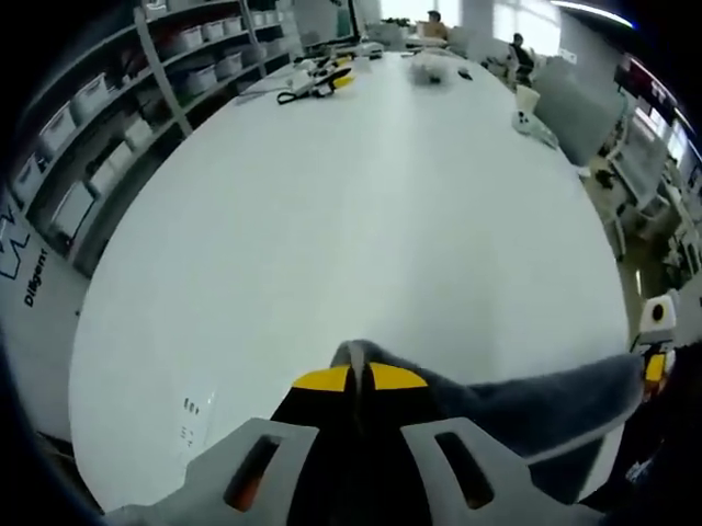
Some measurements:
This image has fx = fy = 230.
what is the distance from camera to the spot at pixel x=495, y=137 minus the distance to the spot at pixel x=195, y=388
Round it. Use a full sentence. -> The distance from the camera to the spot at pixel x=495, y=137 exceeds that to the spot at pixel x=195, y=388 by 7 inches.
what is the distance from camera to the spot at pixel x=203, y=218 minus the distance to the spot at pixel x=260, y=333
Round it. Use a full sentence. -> The distance from the camera to the spot at pixel x=203, y=218 exceeds that to the spot at pixel x=260, y=333 by 4 inches.
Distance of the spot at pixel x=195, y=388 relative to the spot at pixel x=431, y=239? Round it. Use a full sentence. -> The vector from the spot at pixel x=431, y=239 to the spot at pixel x=195, y=388 has a length of 13 inches.
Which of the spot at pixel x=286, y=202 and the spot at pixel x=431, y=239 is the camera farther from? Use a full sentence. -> From the camera's viewpoint, the farther of the spot at pixel x=286, y=202 and the spot at pixel x=431, y=239 is the spot at pixel x=286, y=202.
